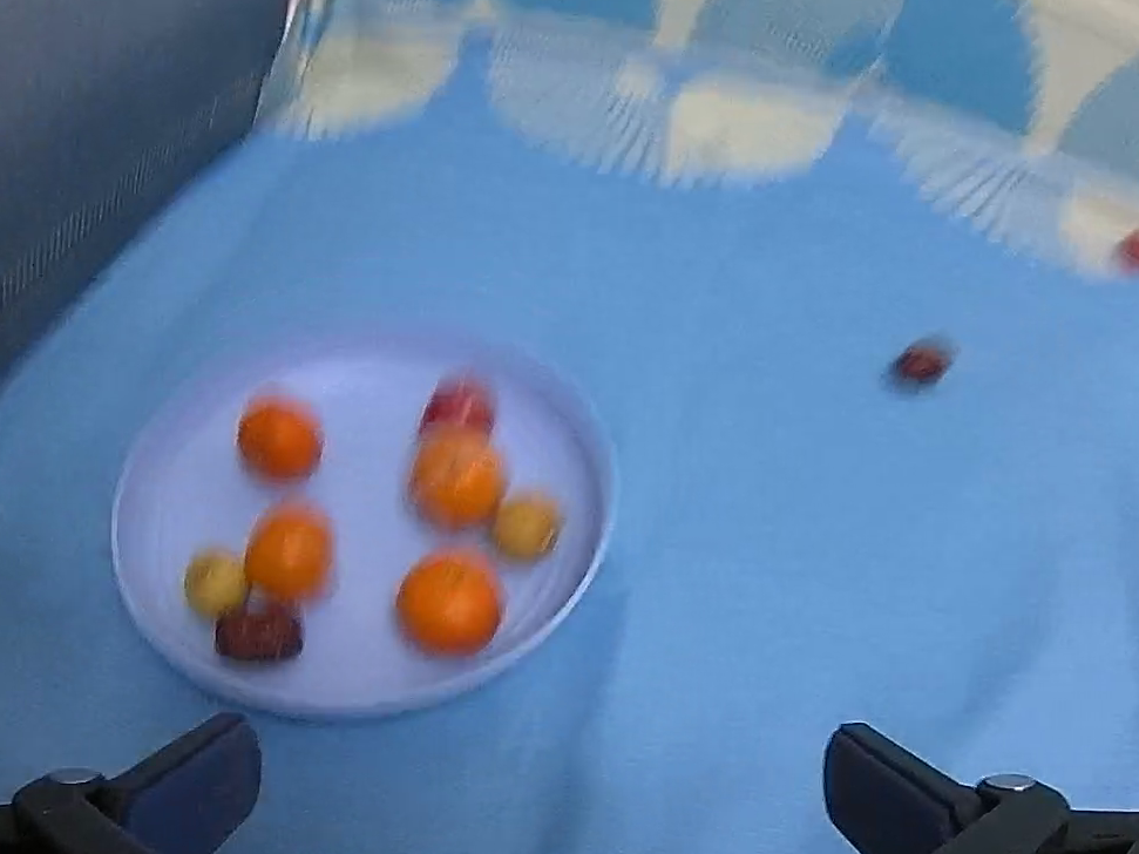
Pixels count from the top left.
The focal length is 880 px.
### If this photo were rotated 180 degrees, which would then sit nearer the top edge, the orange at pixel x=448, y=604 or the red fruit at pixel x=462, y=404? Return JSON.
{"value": "the orange"}

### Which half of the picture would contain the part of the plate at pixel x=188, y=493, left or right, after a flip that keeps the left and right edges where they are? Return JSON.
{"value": "left"}

